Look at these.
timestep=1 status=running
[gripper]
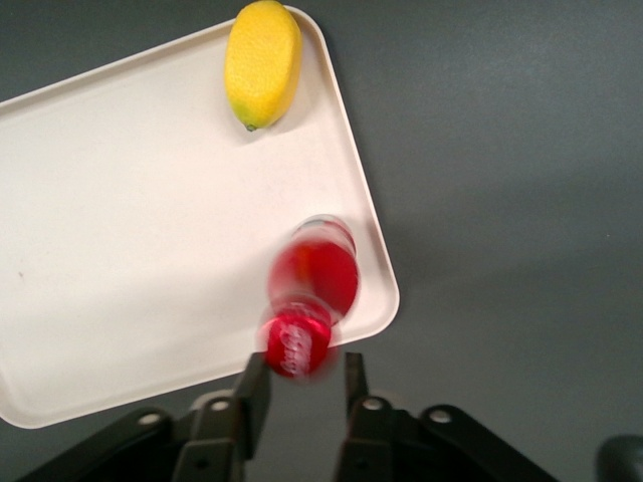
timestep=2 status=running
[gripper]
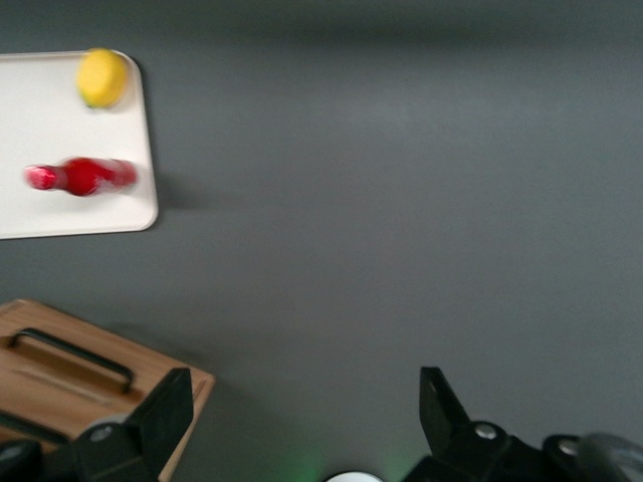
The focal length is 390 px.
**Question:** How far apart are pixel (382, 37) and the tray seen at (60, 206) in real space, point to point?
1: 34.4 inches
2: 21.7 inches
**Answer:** 2

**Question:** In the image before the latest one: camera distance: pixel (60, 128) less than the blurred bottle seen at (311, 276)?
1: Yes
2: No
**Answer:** 2

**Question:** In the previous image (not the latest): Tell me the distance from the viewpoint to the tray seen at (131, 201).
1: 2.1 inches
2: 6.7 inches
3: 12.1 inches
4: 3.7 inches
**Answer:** 3

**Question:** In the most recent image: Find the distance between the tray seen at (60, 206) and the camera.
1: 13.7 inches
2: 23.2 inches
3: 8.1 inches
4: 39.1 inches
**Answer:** 2

